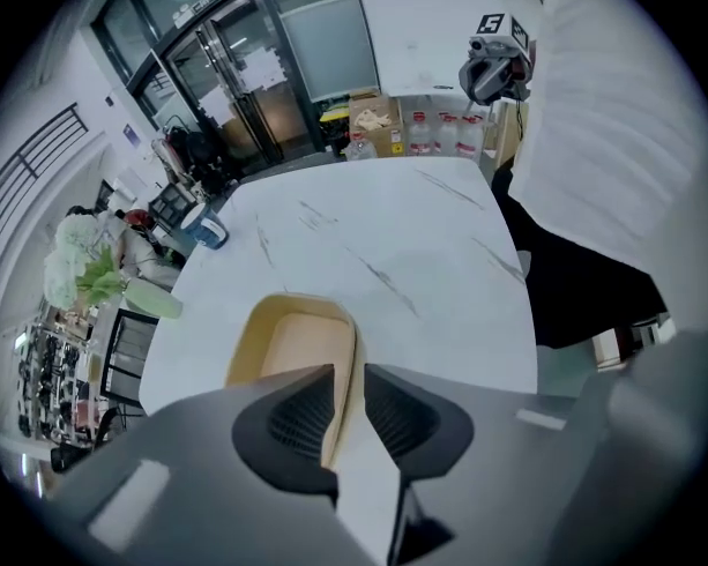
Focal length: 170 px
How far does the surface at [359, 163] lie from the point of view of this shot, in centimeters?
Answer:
37.4 cm.
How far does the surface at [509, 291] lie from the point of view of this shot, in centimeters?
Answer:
17.8 cm.
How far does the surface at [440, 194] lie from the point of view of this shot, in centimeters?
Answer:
27.5 cm.
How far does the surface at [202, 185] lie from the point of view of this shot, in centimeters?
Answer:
206.7 cm.
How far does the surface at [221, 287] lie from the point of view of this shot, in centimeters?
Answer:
28.5 cm.
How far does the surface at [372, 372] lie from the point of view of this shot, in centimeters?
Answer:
9.9 cm.
